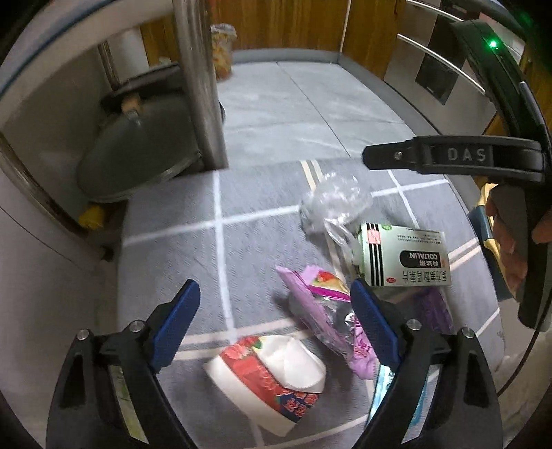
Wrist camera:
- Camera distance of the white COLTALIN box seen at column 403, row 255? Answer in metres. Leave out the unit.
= 0.197
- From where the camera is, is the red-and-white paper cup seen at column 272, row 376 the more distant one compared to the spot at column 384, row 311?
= Yes
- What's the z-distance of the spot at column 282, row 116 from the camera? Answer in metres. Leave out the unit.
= 0.719
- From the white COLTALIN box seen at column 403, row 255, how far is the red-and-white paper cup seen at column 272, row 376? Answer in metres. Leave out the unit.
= 0.177
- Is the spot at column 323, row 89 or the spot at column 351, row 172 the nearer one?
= spot at column 351, row 172
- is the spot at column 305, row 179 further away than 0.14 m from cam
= Yes
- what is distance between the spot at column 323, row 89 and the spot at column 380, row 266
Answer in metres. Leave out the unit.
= 0.988
